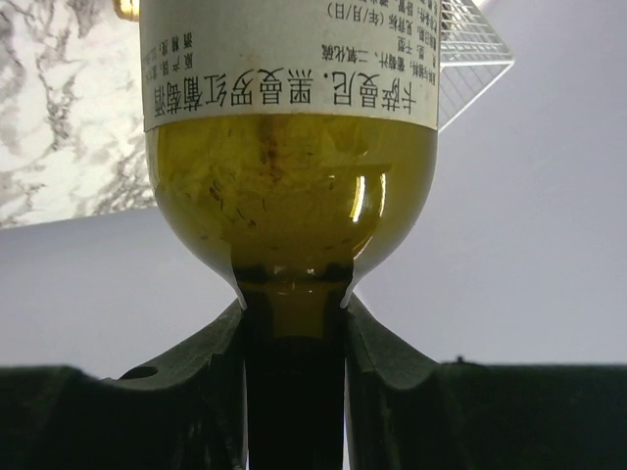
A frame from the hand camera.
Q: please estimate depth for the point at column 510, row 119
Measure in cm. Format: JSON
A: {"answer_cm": 57.7}
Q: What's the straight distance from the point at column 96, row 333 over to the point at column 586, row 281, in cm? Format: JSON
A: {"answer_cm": 69.4}
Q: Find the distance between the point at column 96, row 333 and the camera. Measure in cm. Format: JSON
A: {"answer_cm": 51.5}
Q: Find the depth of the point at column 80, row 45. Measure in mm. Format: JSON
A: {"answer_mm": 305}
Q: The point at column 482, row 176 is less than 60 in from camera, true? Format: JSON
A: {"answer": true}
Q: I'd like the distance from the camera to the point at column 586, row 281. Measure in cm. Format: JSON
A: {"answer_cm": 55.1}
